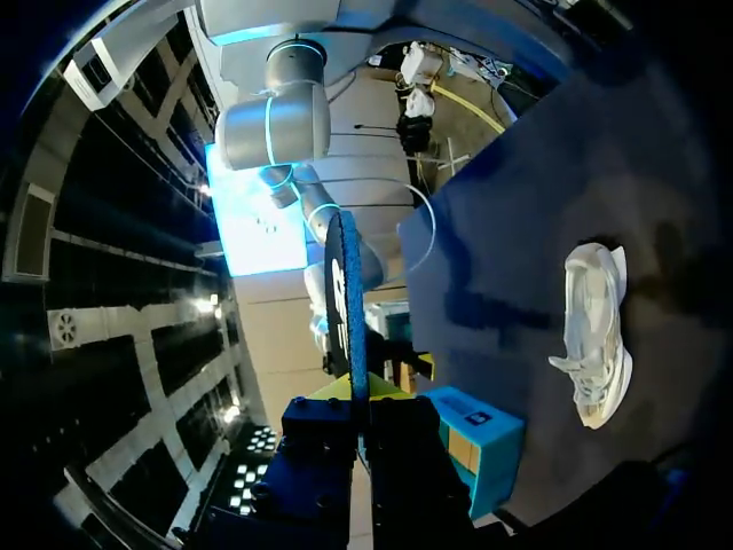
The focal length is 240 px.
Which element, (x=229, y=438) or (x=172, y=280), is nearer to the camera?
(x=172, y=280)

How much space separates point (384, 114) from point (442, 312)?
2.366 meters

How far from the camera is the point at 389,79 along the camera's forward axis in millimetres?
2131

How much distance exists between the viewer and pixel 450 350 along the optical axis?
735mm

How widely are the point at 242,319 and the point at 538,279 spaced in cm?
229.6

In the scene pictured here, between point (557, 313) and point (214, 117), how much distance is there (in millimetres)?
7942

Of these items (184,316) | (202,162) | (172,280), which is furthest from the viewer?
(202,162)

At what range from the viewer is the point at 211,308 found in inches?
225.01

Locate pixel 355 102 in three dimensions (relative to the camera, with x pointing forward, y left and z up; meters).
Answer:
(2.090, 0.090, 1.911)

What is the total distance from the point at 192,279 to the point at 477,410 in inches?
255.21

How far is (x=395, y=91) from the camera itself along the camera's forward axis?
2.158m

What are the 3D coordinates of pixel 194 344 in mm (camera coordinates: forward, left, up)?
(4762, 4186, -1566)

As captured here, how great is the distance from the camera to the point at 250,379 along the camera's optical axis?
6.211 metres

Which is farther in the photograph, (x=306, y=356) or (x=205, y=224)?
(x=205, y=224)

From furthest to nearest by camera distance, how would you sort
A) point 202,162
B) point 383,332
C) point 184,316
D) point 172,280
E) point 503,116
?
point 202,162, point 184,316, point 172,280, point 383,332, point 503,116

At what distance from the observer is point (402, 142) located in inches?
85.21

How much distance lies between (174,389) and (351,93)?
6119mm

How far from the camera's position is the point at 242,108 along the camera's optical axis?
0.261 m

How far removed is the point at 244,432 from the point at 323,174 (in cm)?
764.7

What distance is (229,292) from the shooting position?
6.274m

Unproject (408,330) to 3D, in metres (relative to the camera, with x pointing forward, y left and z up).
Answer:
(1.936, -0.363, -0.408)

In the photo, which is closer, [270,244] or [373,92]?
[270,244]

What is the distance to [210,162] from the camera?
116.6cm
